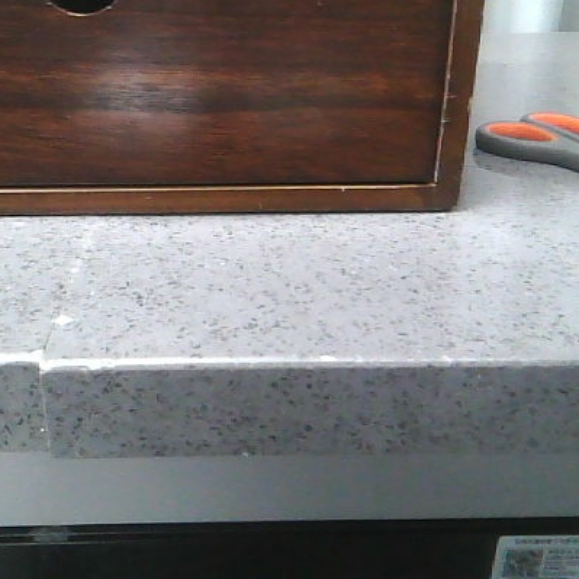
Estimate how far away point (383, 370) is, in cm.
23.8
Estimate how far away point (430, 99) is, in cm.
32.6
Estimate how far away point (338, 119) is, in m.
0.330
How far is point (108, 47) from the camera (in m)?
0.318
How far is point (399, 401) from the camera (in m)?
0.242
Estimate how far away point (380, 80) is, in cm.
32.3
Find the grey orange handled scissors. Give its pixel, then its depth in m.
(533, 137), 0.434 m
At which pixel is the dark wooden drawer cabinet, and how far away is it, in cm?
(319, 51), 31.8 cm
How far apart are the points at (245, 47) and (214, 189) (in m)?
0.069
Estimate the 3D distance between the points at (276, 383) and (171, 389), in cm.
3.5
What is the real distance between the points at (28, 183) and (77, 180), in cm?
2.4
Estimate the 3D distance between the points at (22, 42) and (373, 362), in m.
0.205
